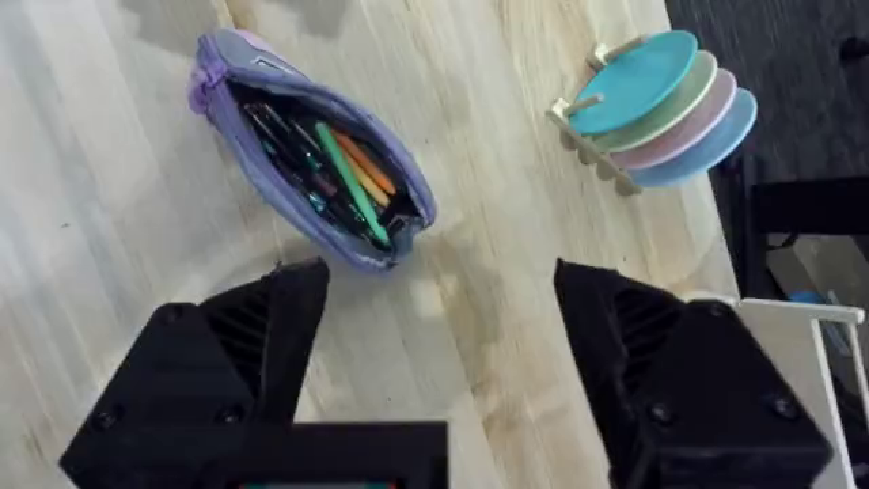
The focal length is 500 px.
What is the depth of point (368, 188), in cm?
41.3
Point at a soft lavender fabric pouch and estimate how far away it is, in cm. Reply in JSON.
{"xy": [236, 59], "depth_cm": 33.9}
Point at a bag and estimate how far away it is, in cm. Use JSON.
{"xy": [308, 141], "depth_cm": 39.3}
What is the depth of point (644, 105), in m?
0.38
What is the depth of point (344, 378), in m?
0.44
